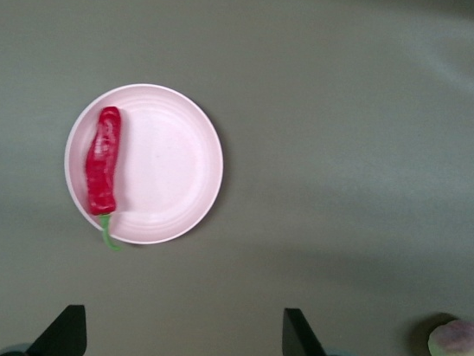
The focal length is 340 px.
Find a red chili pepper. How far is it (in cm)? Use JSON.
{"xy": [104, 149], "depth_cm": 40.9}
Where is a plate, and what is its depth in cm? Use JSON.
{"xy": [169, 162], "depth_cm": 43.4}
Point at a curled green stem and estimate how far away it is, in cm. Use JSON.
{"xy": [104, 217], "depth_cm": 41.6}
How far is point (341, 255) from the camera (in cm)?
43.8
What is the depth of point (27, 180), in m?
0.450
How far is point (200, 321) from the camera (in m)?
0.455
